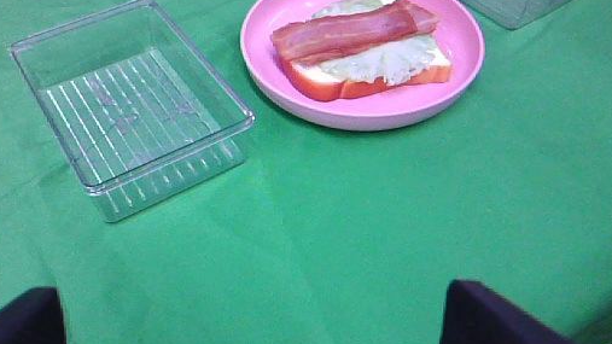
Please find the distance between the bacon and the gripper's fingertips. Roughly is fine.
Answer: around 42 centimetres
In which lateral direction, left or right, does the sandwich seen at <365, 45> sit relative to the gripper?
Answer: right
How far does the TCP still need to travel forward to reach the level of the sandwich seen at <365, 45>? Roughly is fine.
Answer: around 42 centimetres
